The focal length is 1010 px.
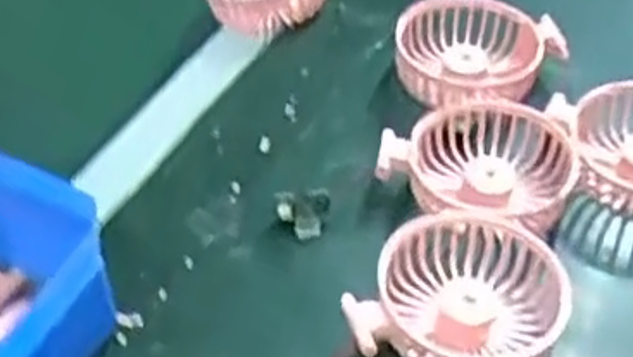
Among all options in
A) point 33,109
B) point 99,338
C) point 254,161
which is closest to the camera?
point 99,338

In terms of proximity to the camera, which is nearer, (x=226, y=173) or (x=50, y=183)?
(x=50, y=183)

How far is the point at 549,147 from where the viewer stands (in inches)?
22.93

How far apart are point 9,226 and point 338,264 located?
17.3cm

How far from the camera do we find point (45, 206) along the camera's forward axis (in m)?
0.489

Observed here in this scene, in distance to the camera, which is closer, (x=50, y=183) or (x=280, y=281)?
(x=50, y=183)

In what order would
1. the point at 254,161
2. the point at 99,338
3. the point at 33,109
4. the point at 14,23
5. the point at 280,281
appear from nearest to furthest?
1. the point at 99,338
2. the point at 280,281
3. the point at 254,161
4. the point at 14,23
5. the point at 33,109

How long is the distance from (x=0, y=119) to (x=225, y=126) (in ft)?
4.596

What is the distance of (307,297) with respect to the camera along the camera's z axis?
52.7cm

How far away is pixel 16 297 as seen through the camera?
20.28 inches

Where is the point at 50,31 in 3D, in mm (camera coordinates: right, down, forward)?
(-454, -250, 1701)

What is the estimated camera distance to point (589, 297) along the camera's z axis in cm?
51.1

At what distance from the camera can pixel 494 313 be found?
0.500 meters

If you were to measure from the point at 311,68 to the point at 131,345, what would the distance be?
0.232 meters

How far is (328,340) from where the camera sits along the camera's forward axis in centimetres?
49.9

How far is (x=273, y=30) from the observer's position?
680 mm

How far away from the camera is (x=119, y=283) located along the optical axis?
521mm

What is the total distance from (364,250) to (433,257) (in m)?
0.038

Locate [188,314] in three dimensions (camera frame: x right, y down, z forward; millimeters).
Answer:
(-65, 70, 518)

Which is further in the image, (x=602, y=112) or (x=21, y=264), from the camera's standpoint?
(x=602, y=112)

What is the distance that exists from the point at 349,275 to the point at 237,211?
75 mm

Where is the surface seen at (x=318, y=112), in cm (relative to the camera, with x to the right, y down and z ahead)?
(0.1, -4.0, 62.4)

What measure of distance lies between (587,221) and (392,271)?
128 millimetres
